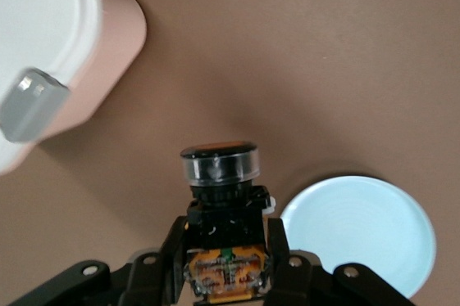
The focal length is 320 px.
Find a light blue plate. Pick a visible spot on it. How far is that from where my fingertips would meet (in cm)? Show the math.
Where the fingertips would meet: pixel (232, 237), depth ≈ 16.4 cm
Light blue plate: pixel (346, 218), depth ≈ 38.7 cm
Forward = object depth - fingertip depth = 38.7 - 16.4 = 22.3 cm
Right of the fingertips ≈ 12.5 cm
Down from the fingertips ≈ 5.9 cm
Total distance = √(forward² + right² + down²) = √(22.3² + 12.5² + 5.9²) = 26.2 cm
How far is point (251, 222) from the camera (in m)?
0.137
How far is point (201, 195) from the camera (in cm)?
14.1
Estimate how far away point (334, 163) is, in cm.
38.0
